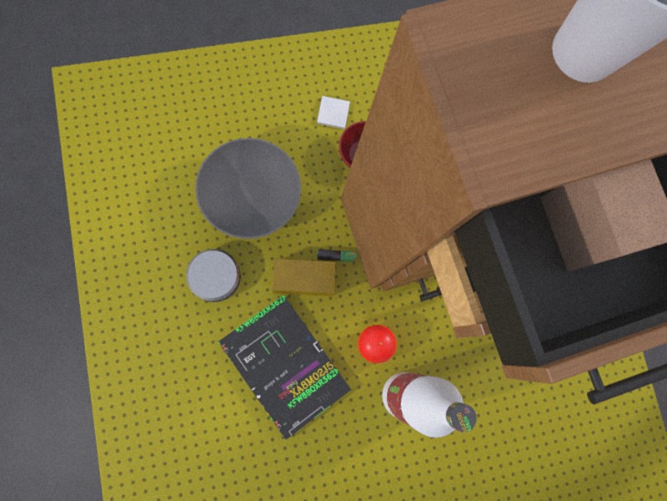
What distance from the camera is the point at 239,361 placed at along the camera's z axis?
0.855 m

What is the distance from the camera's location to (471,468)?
868mm

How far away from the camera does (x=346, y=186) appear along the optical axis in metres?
0.853

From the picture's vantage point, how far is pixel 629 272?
1.666 feet

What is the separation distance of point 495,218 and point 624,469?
641 millimetres

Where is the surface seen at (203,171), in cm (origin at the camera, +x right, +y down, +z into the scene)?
(-21.5, -13.0, 87.5)

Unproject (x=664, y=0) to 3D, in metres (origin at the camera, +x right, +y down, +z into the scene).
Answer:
(0.239, -0.180, 0.384)

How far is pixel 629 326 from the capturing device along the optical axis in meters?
0.425

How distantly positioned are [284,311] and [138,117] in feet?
1.398

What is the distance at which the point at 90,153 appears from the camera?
0.913 m

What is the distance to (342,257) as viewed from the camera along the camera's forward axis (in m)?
0.898

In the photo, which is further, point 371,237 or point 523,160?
point 371,237

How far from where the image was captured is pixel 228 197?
2.999ft

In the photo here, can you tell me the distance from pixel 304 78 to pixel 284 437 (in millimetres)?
623

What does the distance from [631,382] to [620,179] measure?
167mm

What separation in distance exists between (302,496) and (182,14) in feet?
5.141

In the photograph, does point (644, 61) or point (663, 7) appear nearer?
point (663, 7)

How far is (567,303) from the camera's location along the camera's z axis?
19.57 inches

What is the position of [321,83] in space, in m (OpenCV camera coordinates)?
(-0.022, -0.304, 0.972)

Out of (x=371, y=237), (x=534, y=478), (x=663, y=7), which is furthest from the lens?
(x=534, y=478)

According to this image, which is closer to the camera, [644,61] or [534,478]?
[644,61]

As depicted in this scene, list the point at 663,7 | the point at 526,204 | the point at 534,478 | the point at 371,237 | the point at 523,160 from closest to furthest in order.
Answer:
the point at 663,7, the point at 523,160, the point at 526,204, the point at 371,237, the point at 534,478

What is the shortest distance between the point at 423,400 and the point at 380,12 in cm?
154.2
